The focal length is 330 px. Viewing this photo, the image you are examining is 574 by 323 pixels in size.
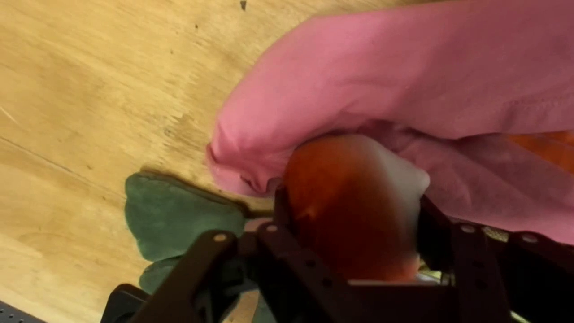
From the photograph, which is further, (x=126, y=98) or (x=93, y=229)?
(x=93, y=229)

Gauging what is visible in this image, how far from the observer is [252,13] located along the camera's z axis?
0.167m

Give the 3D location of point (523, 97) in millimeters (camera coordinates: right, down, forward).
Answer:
(100, -28, 140)

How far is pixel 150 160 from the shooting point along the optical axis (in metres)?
0.206

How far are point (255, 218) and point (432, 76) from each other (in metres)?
0.126

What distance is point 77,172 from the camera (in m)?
0.218

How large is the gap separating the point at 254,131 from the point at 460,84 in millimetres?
94

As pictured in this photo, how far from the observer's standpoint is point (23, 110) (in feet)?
0.678

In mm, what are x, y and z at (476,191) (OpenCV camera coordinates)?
(92, 14, 162)

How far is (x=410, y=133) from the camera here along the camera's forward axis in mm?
160

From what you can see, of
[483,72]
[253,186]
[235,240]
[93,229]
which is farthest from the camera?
[93,229]

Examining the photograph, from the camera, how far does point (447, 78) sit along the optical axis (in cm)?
13.7

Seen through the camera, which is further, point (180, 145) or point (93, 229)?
point (93, 229)

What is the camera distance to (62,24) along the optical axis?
18.4cm

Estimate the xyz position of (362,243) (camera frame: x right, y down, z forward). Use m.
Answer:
(0.030, 0.032, 0.132)

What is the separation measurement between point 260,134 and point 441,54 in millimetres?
87

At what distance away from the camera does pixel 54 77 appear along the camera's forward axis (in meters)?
0.196

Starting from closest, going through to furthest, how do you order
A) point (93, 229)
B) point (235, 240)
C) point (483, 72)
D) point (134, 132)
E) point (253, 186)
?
point (235, 240) < point (483, 72) < point (253, 186) < point (134, 132) < point (93, 229)

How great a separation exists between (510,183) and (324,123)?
0.094 m

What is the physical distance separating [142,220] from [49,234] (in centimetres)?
8.7

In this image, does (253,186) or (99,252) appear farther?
(99,252)

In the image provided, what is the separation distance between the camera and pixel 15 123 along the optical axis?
0.211 m

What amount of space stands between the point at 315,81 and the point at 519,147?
10.2 cm
